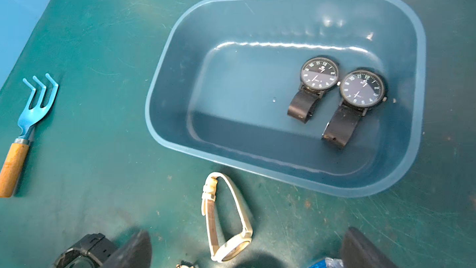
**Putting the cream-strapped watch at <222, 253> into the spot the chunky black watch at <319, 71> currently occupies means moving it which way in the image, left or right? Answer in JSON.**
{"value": "right"}

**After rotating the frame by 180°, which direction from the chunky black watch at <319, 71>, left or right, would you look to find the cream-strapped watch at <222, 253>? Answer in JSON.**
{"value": "right"}

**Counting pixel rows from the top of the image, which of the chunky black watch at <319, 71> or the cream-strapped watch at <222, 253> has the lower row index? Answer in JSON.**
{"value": "the chunky black watch"}

